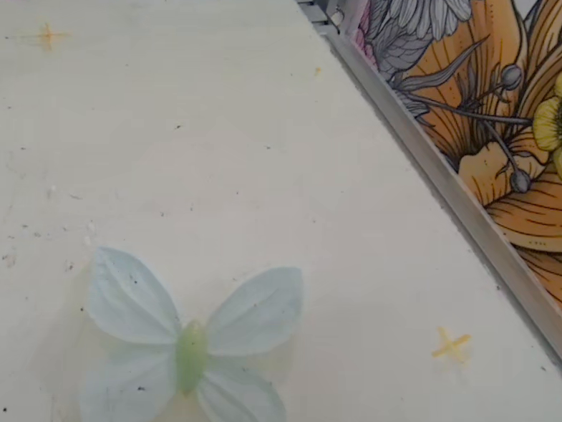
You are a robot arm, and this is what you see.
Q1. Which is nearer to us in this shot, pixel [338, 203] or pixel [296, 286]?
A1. pixel [296, 286]

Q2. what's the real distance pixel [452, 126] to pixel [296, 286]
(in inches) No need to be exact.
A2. 9

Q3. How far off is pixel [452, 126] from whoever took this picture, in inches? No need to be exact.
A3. 16

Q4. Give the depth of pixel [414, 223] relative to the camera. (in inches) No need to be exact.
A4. 11

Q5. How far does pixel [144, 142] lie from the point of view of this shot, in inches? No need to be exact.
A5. 11

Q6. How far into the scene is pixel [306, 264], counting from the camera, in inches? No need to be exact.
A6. 10

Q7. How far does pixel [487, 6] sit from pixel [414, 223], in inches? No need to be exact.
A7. 6

